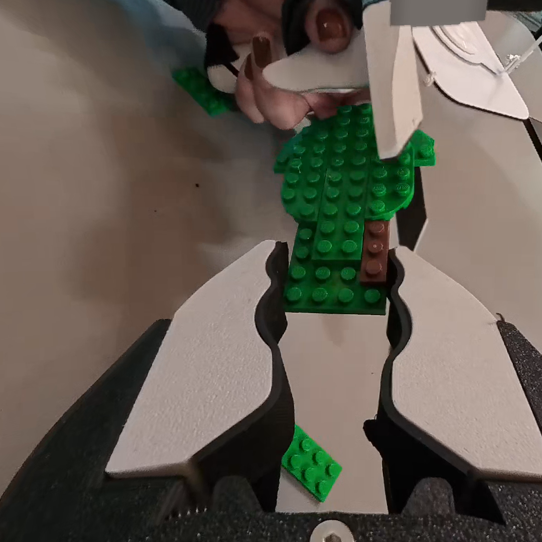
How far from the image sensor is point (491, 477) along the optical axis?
0.182 ft

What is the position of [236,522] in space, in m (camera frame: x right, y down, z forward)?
(-0.004, 0.033, 0.052)

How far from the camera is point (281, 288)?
4.84 inches

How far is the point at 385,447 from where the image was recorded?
7.1 cm

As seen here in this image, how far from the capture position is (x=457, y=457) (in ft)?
0.192

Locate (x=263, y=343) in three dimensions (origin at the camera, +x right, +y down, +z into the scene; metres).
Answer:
(-0.001, 0.016, 0.086)

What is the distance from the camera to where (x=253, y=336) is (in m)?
0.089

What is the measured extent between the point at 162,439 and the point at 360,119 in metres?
0.133

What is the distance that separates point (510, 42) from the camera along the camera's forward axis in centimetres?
52.5

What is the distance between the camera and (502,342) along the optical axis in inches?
3.09

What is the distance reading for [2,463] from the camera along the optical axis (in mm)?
136

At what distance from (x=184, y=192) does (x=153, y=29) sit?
11.8cm

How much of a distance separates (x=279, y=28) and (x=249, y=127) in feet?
0.187

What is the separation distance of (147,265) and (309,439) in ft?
0.341

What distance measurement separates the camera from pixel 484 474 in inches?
2.20

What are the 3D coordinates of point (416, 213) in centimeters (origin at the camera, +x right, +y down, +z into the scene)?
(7.4, -2.9, 18.5)
